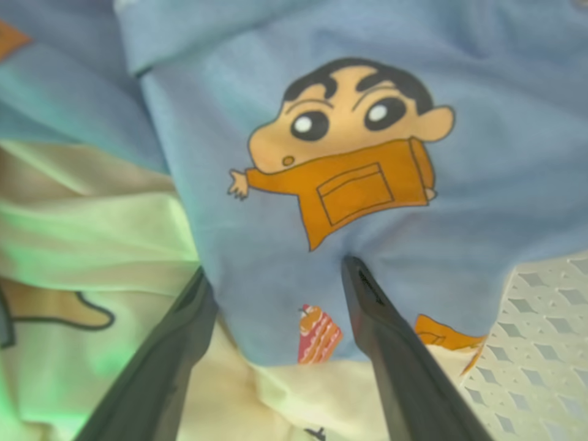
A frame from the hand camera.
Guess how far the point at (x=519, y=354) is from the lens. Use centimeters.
14.3 cm.

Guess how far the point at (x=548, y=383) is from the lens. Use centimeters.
14.3 cm.

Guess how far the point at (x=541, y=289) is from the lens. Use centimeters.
13.4 cm.

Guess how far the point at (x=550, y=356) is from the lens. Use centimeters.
13.9 cm.

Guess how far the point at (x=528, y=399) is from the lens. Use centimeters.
14.7 cm.

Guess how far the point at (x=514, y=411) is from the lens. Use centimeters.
15.0 cm.

